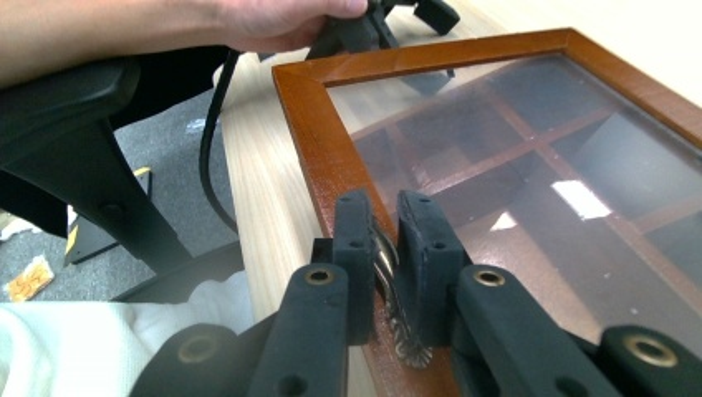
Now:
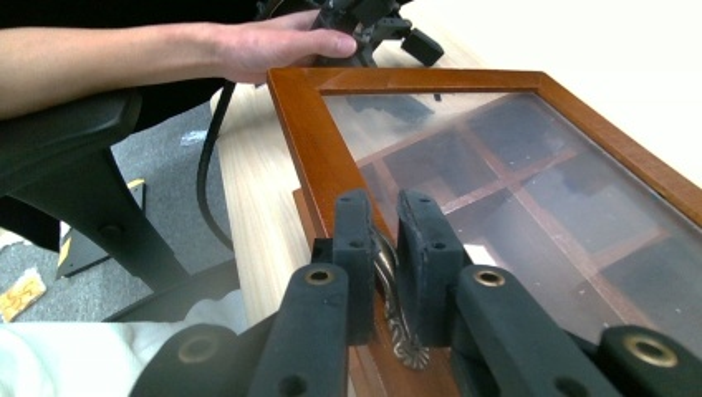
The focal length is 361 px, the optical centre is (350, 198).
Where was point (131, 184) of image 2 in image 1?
[137, 172]
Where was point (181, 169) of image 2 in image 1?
[187, 157]
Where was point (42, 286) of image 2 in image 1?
[50, 273]
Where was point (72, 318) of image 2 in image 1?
[79, 304]
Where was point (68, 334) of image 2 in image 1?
[67, 314]
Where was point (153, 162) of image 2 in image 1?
[158, 151]
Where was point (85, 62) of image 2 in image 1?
[78, 25]
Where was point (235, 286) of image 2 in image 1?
[240, 269]
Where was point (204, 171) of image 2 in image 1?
[207, 147]
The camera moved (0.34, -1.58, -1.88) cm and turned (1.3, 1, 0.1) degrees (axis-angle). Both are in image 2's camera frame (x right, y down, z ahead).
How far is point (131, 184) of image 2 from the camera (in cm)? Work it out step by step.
Match in image 1: (137, 172)
Lens distortion: small
With the camera's turn undone = (137, 172) rotated by (-1.3, -1, -0.1) degrees = (129, 180)
Parallax in y = 180 - 184 = -4 px, too small to triangulate
Estimated depth ≈ 148.0 cm
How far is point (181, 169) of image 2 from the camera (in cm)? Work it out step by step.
Match in image 1: (187, 157)
Lens distortion: small
With the camera's turn undone = (187, 157) rotated by (-1.3, -1, -0.1) degrees = (180, 165)
Parallax in y = 165 - 169 = -4 px, too small to triangulate
Estimated depth ≈ 146.8 cm
